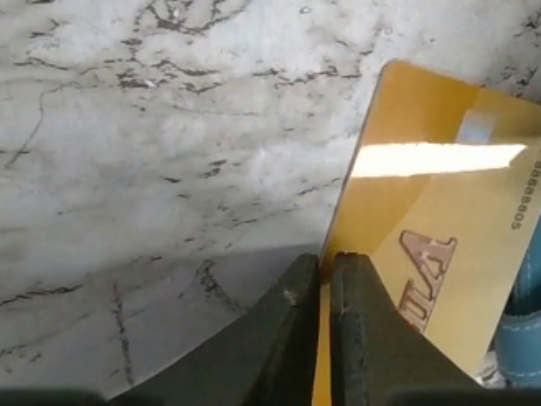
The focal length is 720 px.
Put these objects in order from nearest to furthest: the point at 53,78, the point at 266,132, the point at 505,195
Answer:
1. the point at 53,78
2. the point at 266,132
3. the point at 505,195

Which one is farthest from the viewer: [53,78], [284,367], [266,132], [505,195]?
[505,195]

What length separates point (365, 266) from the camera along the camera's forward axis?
13.2 cm

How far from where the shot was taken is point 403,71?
14.3 centimetres

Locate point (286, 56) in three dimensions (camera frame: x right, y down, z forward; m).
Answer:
(0.003, -0.027, 0.131)

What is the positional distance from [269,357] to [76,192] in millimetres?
50

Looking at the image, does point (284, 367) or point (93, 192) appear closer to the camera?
point (284, 367)

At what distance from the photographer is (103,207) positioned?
0.13m

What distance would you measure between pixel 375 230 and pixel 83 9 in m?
0.07

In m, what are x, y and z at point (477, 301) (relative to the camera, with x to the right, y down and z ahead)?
(0.051, 0.024, 0.171)

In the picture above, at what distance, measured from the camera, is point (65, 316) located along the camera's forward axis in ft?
0.43

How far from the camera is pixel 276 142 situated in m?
0.14

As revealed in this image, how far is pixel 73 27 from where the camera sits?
11.3cm

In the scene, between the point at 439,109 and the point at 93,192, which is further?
the point at 439,109

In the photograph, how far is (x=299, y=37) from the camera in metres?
0.13

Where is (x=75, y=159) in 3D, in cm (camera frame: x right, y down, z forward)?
(-3.1, -0.7, 12.1)

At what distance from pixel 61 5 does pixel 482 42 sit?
0.09m

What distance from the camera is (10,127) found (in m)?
0.11

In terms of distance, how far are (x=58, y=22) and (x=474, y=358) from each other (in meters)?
0.13

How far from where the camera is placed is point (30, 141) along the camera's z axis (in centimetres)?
11.6

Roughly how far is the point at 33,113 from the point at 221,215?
1.54 inches

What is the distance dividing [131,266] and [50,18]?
0.05m

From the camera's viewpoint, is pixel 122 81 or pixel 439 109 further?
pixel 439 109
